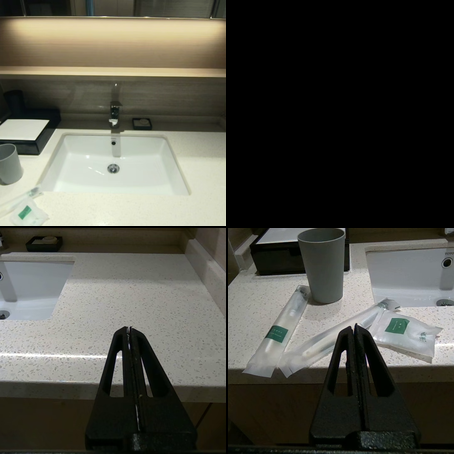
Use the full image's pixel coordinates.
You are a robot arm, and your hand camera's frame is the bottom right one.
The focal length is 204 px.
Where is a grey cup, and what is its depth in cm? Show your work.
Location: (323, 262)
Edge pixels: (304, 265), (343, 265)
Size in pixels = 343 - 304 = 39 px
Real size ≈ 6.5 cm
Distance = focal length · real size / size in pixels = 204 · 6.5 / 39 = 34.0 cm
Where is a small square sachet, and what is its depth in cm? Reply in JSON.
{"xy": [405, 333], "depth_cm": 27.6}
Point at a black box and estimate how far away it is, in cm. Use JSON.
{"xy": [277, 253], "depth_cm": 43.4}
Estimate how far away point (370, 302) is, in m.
0.370
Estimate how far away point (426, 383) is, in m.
0.294
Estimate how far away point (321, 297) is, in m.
0.363
